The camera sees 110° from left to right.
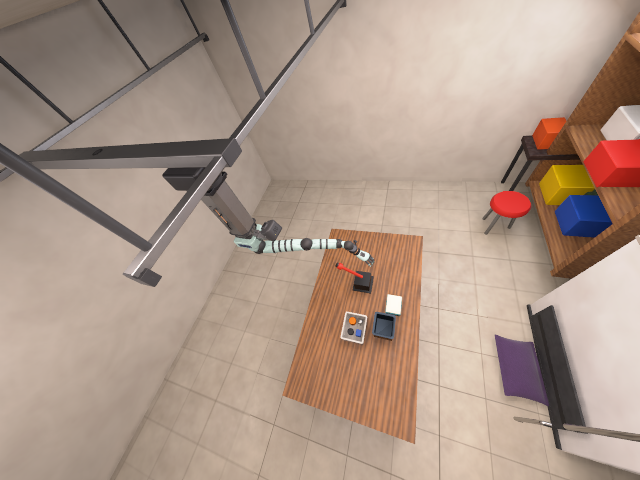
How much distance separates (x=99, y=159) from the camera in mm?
1231

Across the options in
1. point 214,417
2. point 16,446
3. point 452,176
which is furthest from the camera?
point 452,176

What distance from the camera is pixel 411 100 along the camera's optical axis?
114.83 inches

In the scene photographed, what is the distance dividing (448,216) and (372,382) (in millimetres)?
2679

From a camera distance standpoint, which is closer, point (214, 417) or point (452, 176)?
point (214, 417)

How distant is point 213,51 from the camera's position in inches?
120.30

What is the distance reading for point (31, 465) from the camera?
1.90 metres

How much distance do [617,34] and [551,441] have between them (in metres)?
3.66

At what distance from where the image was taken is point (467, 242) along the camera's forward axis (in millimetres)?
3088

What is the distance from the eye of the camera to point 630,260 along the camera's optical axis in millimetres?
1468

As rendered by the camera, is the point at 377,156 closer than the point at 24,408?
No

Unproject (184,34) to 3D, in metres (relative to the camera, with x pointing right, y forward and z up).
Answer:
(-1.670, 2.770, 2.533)

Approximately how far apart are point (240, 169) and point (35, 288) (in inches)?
111.22

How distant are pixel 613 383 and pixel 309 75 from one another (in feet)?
13.32

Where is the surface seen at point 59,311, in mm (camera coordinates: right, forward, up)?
(-2277, 1965, -625)

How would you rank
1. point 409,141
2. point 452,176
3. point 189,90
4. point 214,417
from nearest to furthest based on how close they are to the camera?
point 214,417, point 189,90, point 409,141, point 452,176

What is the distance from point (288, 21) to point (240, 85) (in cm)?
114.3

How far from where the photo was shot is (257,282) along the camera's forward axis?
3.48 metres

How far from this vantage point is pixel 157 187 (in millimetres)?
2644

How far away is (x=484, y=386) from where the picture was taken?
221.3 cm

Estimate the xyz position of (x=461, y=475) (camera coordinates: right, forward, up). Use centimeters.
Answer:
(121.1, 192.4, -201.6)

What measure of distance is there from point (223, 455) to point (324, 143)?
4289 millimetres
